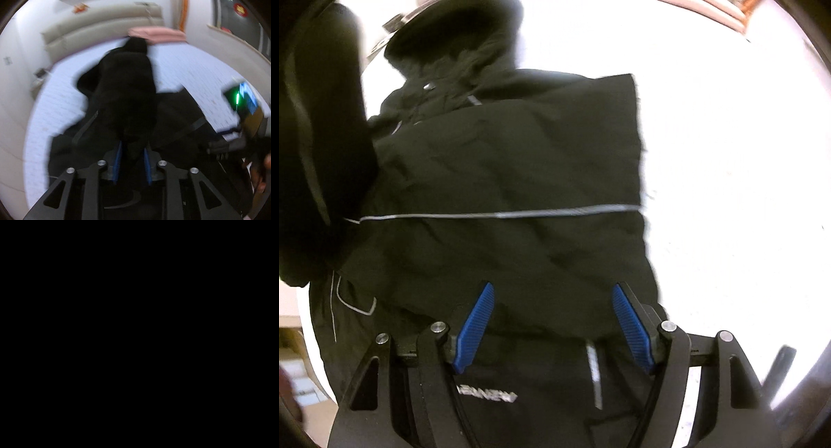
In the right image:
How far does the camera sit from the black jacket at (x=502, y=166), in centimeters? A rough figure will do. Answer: Around 16 centimeters.
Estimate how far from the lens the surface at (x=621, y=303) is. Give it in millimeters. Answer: Estimated at 98 millimeters.
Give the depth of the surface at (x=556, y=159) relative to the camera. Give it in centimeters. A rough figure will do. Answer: It's roughly 16 centimeters from the lens.
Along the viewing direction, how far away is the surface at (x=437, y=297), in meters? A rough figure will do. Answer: It's roughly 0.14 meters from the lens.
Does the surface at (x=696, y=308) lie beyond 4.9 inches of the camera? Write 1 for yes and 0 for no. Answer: 1
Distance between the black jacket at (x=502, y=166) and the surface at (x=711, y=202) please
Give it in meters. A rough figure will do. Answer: Approximately 0.21 meters.
